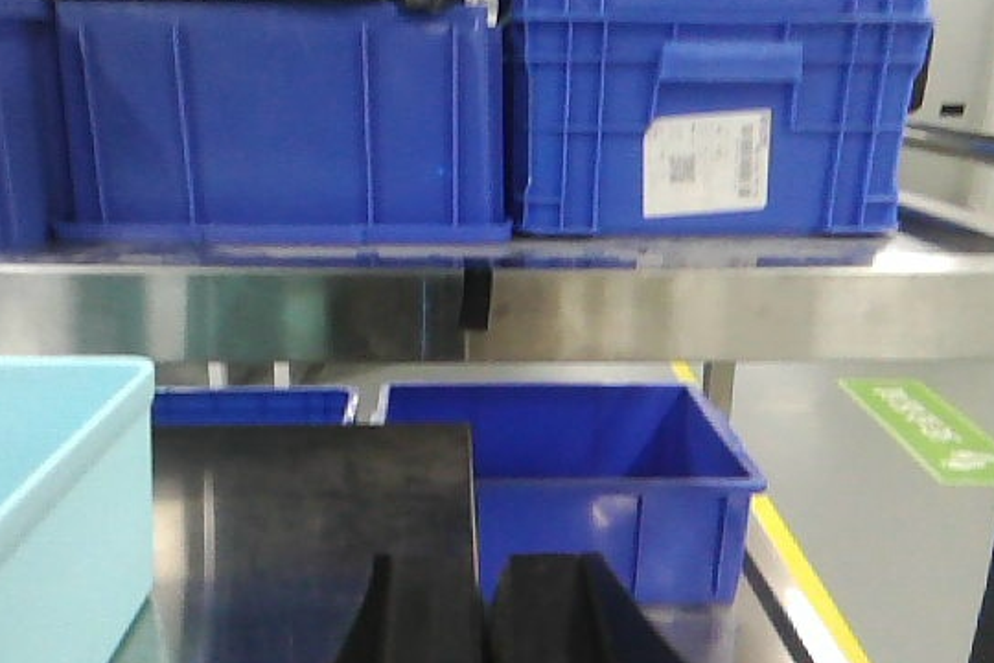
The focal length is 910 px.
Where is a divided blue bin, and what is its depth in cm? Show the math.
Location: (229, 122)
Opposite edges: (69, 121), (499, 121)
Apparent size = 499 - 69 = 430 px
True size ≈ 31.7 cm
Distance = focal length * true size / apparent size = 910 * 31.7 / 430 = 67.1 cm
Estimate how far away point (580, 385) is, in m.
1.261
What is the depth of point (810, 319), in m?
0.550
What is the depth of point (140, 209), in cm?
70.3
